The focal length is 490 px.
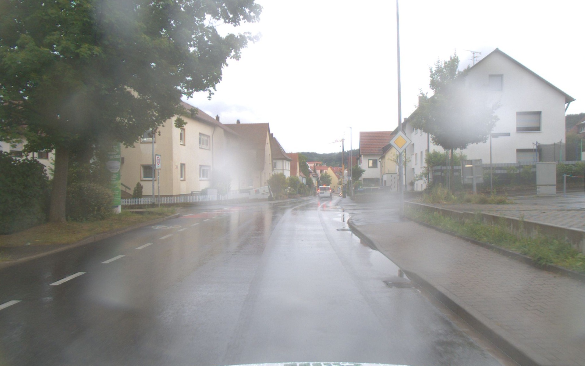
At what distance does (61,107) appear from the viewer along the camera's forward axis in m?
12.8

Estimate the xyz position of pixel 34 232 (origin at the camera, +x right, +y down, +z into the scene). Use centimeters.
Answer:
(-681, 130, 1275)

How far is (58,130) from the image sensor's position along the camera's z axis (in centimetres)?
1386

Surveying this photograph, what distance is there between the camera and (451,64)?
2028cm

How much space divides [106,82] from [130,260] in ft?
15.8

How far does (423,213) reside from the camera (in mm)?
16094

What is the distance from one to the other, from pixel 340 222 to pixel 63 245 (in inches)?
383

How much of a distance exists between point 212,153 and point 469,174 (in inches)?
1236

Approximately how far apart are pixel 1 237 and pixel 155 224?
18.0ft

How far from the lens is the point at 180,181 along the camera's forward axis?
39805 mm

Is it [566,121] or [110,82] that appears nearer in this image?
[110,82]

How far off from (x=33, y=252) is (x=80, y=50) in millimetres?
4158

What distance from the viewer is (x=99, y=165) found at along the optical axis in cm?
1988

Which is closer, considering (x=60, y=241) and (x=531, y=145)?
(x=60, y=241)

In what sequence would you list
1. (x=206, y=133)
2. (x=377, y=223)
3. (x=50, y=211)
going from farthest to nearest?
1. (x=206, y=133)
2. (x=377, y=223)
3. (x=50, y=211)

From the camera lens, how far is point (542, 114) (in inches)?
1454

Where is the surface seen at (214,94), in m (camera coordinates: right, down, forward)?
(-3.21, -3.18, 19.13)

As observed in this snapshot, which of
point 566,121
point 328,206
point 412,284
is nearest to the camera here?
point 412,284

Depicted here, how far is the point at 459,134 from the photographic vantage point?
1960 cm

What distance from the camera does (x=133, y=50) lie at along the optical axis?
39.1 ft

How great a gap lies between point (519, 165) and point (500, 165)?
3.86 ft

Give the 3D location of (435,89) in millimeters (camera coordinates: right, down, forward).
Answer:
(5717, -3558, 20319)

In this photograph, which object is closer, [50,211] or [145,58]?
[145,58]
